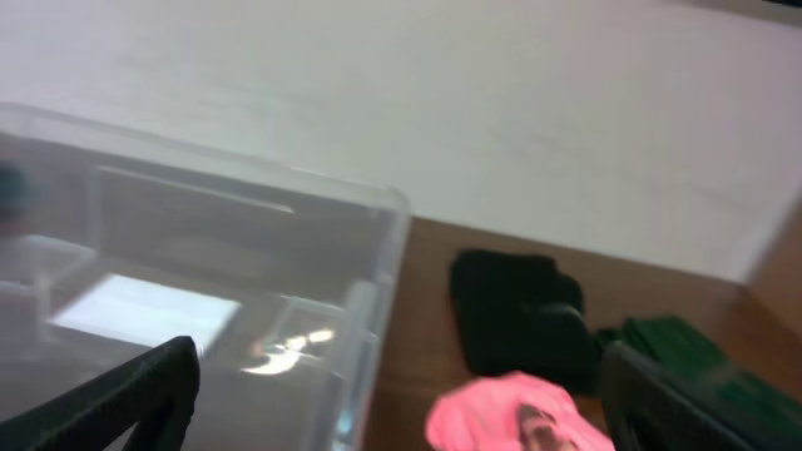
- If I push the container at 201,276 from its right side, will it move away from the centre or toward the centre of the photo? Return JSON.
- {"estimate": "away from the centre"}
- If the container at 201,276 is the target, which direction of camera turn would correct the aim, left or right? Return JSON.
- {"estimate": "left"}
